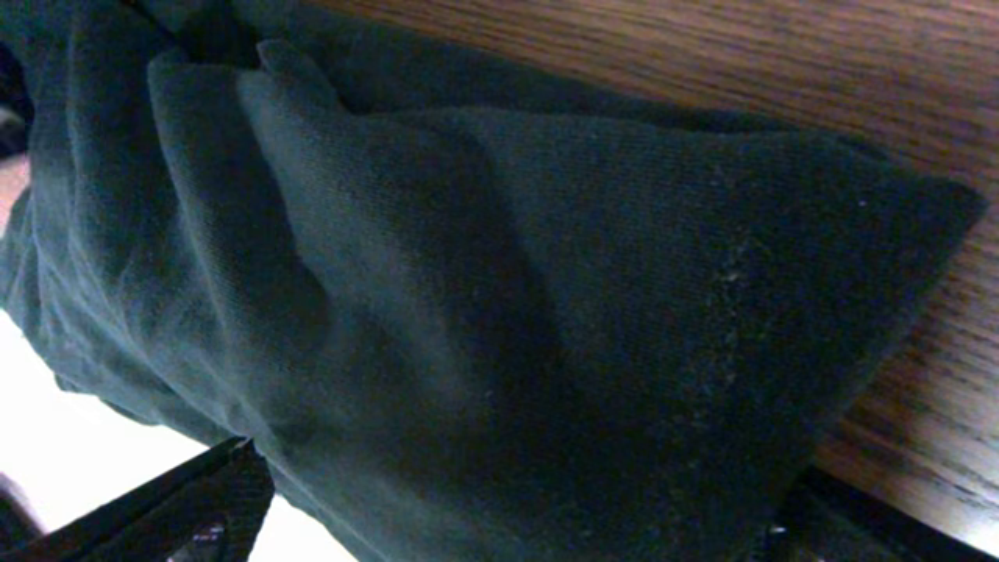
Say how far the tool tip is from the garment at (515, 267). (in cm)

That's about 4.1 centimetres.

